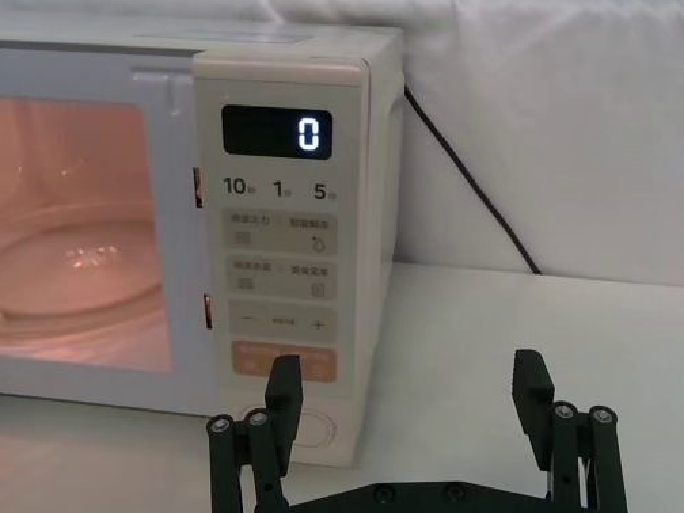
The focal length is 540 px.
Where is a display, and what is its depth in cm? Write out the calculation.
Pixel: (277, 132)
Endpoints: (223, 129), (333, 136)
Span in the image = √((333 − 223)² + (136 − 129)²) = 110 px
True span ≈ 5.3 cm
Depth = focal length × true span / span in the image = 540 × 5.3 / 110 = 26.0 cm
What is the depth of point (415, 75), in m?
0.539
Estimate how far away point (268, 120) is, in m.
0.253
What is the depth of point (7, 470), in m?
0.331
